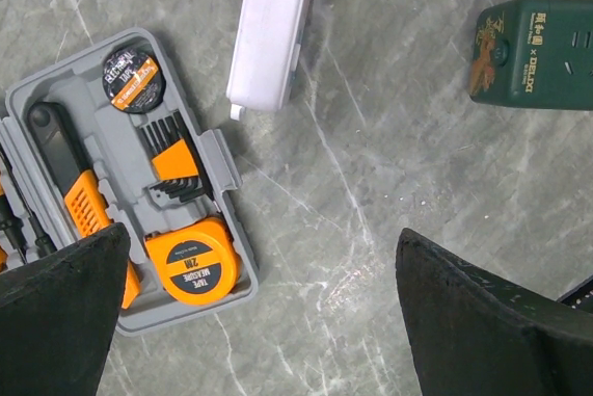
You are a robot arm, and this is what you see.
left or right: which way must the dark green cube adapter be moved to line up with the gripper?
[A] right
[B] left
B
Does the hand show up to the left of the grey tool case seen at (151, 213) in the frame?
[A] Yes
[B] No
B
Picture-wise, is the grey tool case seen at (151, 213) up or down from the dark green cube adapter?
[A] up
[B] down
B
